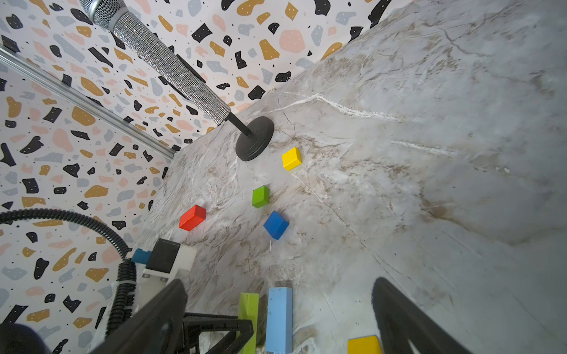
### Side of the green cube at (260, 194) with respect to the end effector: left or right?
left

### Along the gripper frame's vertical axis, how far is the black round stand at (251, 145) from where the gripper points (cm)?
5.9 down

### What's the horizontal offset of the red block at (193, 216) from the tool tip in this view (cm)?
19.0 to the left

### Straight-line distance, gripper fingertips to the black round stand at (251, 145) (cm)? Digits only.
38.1

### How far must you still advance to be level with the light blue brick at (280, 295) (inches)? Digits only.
3.7

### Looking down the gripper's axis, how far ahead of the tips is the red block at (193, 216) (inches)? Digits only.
12.0

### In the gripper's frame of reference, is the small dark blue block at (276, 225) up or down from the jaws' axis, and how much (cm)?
11.1 down

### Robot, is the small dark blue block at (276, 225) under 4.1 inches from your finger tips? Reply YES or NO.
NO

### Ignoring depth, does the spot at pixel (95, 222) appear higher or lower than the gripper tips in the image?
higher

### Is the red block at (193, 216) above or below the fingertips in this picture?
above

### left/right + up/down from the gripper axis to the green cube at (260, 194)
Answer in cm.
2.9 to the left and 10.2 down

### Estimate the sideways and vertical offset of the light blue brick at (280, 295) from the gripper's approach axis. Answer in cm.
0.4 to the right and 14.6 down

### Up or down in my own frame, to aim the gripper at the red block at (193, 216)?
down

